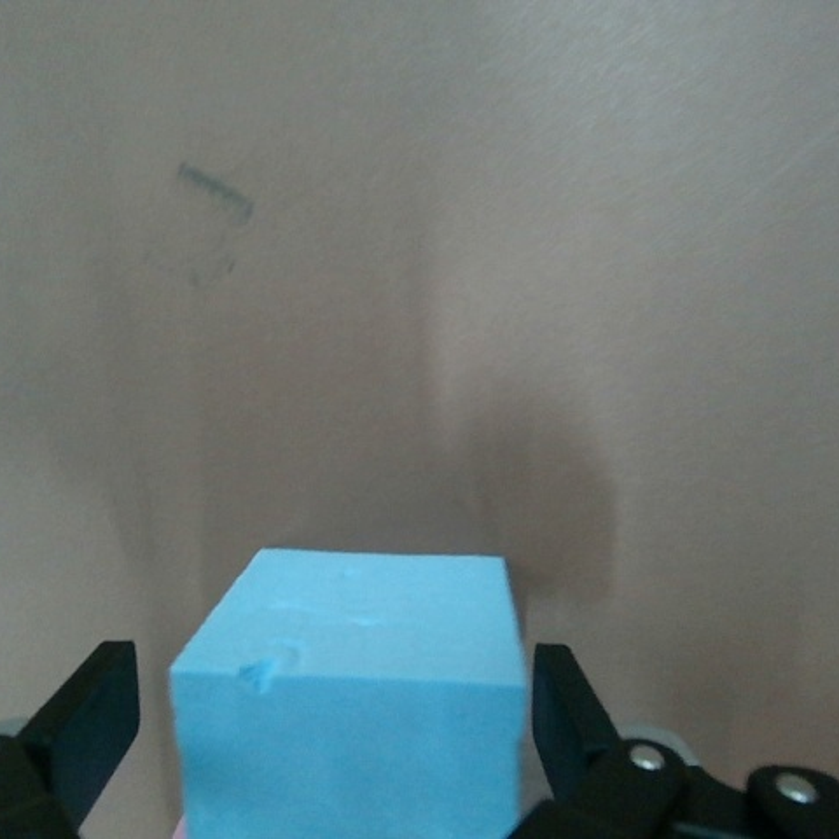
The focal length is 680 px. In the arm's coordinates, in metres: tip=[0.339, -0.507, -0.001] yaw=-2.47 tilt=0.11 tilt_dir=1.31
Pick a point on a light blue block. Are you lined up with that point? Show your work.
Light blue block: at (352, 691)
Where the gripper would land: (340, 664)
Offset right in the picture: about 0.011 m
Offset up in the picture: about 0.028 m, ignoring height (the point only appears below the landing spot because of the viewpoint)
Picture right, in the arm's axes = (cos(yaw), sin(yaw)) = (cos(-2.47), sin(-2.47)) = (-0.783, -0.622)
Picture up, in the arm's axes = (-sin(yaw), cos(yaw)) = (0.622, -0.783)
Move = offset right * picture right + offset up * picture up = 0.011 * (-0.783, -0.622) + 0.028 * (0.622, -0.783) = (0.009, -0.029) m
New position = tip + move = (0.339, -0.507) + (0.009, -0.029) = (0.348, -0.536) m
Distance to move = sqrt(0.009^2 + (-0.029)^2) = 0.030 m
Lined up (within 0.02 m)? 0.030 >= 0.02, so no
